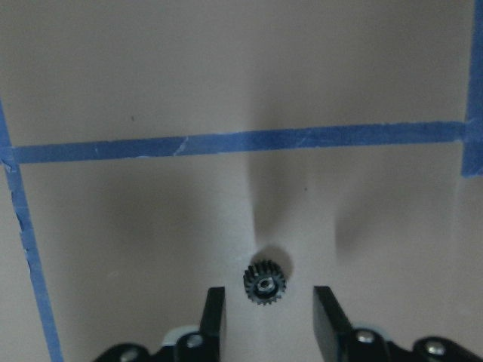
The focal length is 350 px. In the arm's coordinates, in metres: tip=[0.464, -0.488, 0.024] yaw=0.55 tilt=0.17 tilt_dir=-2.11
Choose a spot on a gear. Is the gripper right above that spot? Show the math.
Gear: pixel (264, 279)
Spot straight below the gripper: (272, 279)
Error right in the picture ≈ -0.004 m
Error up in the picture ≈ -0.001 m
Picture right, in the arm's axes = (cos(yaw), sin(yaw)) = (cos(0.55), sin(0.55)) = (0.853, 0.523)
Picture up, in the arm's axes = (-sin(yaw), cos(yaw)) = (-0.523, 0.853)
Move = error right * picture right + error up * picture up = -0.004 * (0.853, 0.523) + (-0.001) * (-0.523, 0.853) = (-0.003, -0.003) m
Goal = tip + move = (0.464, -0.488) + (-0.003, -0.003) = (0.461, -0.491) m
Distance to move = sqrt((-0.003)^2 + (-0.003)^2) = 0.004 m
Lined up (within 0.02 m)? 0.004 < 0.02, so yes
